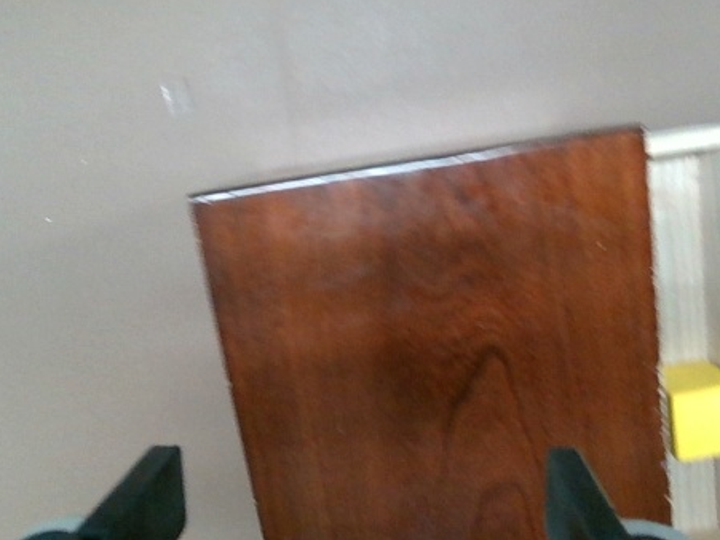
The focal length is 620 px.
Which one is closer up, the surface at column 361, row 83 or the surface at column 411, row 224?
The surface at column 411, row 224.

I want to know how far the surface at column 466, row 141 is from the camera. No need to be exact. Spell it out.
Five hundred forty-one millimetres.

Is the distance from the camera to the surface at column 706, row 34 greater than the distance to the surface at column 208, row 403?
Nope.

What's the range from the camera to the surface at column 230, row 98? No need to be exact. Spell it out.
Five hundred thirty-nine millimetres.

